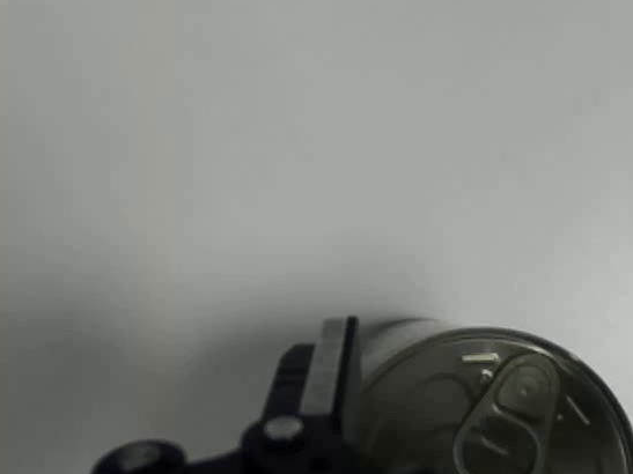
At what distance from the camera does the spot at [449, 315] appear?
0.281 meters
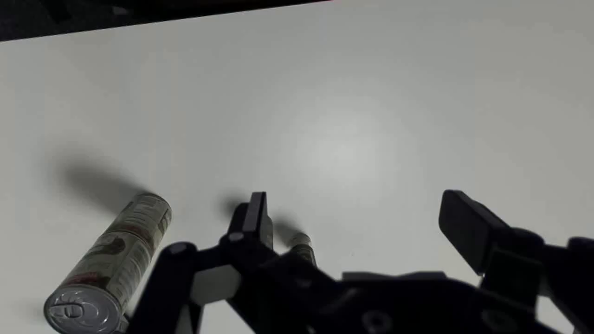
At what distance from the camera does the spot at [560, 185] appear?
0.573 meters
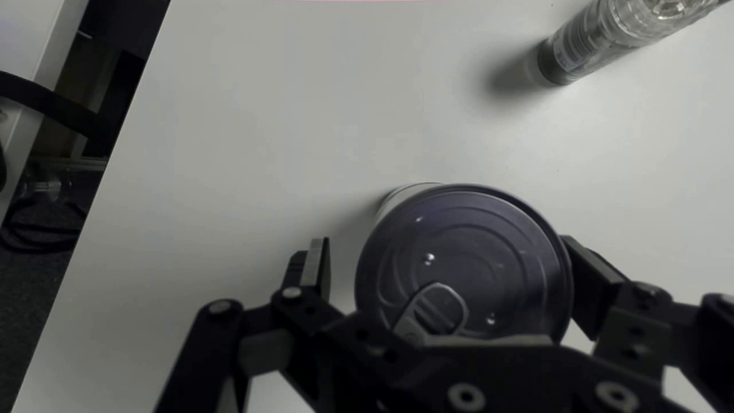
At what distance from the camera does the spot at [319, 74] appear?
0.341 meters
